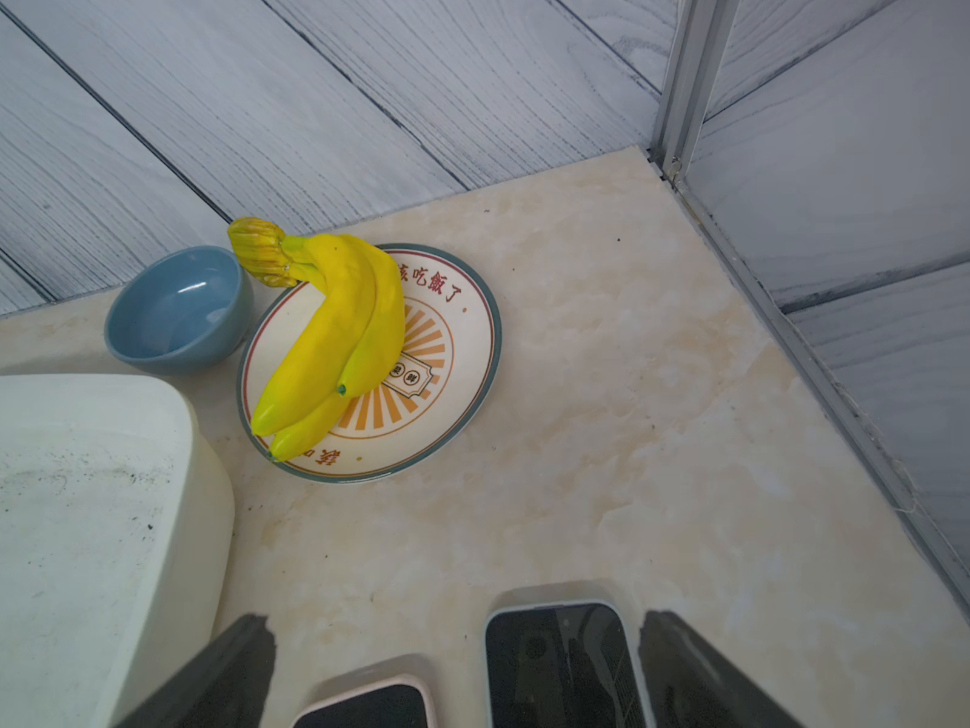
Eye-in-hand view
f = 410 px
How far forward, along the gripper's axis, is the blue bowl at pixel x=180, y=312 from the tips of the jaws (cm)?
The approach-axis offset between the TCP and the blue bowl at pixel x=180, y=312 is 29.3 cm.

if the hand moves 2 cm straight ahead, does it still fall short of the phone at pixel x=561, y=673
yes

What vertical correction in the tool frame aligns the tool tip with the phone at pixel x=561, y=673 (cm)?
The TCP, moving up or down in the tool frame to center on the phone at pixel x=561, y=673, needs to go 11.9 cm down.

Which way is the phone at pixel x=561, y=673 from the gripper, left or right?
To center on the phone at pixel x=561, y=673, the arm must translate right.

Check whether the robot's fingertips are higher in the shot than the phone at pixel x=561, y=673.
Yes.

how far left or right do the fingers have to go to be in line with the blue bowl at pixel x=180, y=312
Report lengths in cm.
The sideways correction needed to align the end effector with the blue bowl at pixel x=180, y=312 is 25.5 cm to the left.

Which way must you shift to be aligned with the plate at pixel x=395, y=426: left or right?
The side of the gripper that the plate at pixel x=395, y=426 is on is the left.

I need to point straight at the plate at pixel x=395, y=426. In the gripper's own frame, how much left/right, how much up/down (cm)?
To line the gripper up with the plate at pixel x=395, y=426 in its own frame, it should move 4.5 cm to the left and 6.1 cm down.

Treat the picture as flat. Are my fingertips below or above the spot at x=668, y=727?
The fingertips appear above the spot at x=668, y=727 in the picture.

